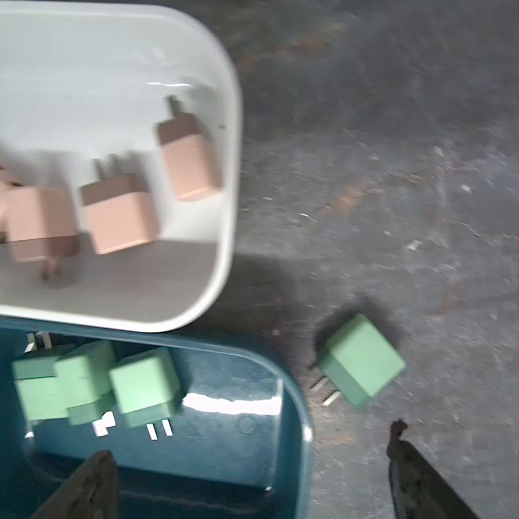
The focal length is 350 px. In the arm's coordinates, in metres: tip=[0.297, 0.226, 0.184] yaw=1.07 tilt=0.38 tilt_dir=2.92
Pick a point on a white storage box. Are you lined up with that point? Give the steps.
White storage box: at (40, 86)
Where the gripper would land: (276, 327)
Gap right in the picture ~ -0.176 m
Gap up in the picture ~ 0.165 m
Picture right, in the arm's axes = (cos(yaw), sin(yaw)) = (cos(1.07), sin(1.07)) = (0.480, 0.877)
Picture up, in the arm's axes = (-sin(yaw), cos(yaw)) = (-0.877, 0.480)
Move = gap right * picture right + gap up * picture up = -0.176 * (0.480, 0.877) + 0.165 * (-0.877, 0.480) = (-0.229, -0.075) m
Target = tip + move = (0.297, 0.226) + (-0.229, -0.075) = (0.068, 0.151) m
Length of the move = sqrt((-0.229)**2 + (-0.075)**2) = 0.241 m
Lined up (within 0.02 m)? 0.241 >= 0.02, so no
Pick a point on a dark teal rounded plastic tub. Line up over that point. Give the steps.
Dark teal rounded plastic tub: at (216, 483)
Where the gripper would land: (276, 327)
Gap right in the picture ~ -0.047 m
Gap up in the picture ~ -0.124 m
Picture right, in the arm's axes = (cos(yaw), sin(yaw)) = (cos(1.07), sin(1.07)) = (0.480, 0.877)
Picture up, in the arm's axes = (-sin(yaw), cos(yaw)) = (-0.877, 0.480)
Move = gap right * picture right + gap up * picture up = -0.047 * (0.480, 0.877) + (-0.124) * (-0.877, 0.480) = (0.086, -0.101) m
Target = tip + move = (0.297, 0.226) + (0.086, -0.101) = (0.383, 0.125) m
Length of the move = sqrt(0.086**2 + (-0.101)**2) = 0.133 m
Lined up before moving (within 0.02 m)? 0.133 >= 0.02, so no
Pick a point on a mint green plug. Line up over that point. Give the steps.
Mint green plug: at (360, 361)
Where the gripper would land: (276, 327)
Gap right in the picture ~ 0.056 m
Gap up in the picture ~ -0.014 m
Picture right, in the arm's axes = (cos(yaw), sin(yaw)) = (cos(1.07), sin(1.07)) = (0.480, 0.877)
Picture up, in the arm's axes = (-sin(yaw), cos(yaw)) = (-0.877, 0.480)
Move = gap right * picture right + gap up * picture up = 0.056 * (0.480, 0.877) + (-0.014) * (-0.877, 0.480) = (0.039, 0.042) m
Target = tip + move = (0.297, 0.226) + (0.039, 0.042) = (0.336, 0.268) m
Length of the move = sqrt(0.039**2 + 0.042**2) = 0.057 m
Lined up before moving (within 0.02 m)? 0.057 >= 0.02, so no
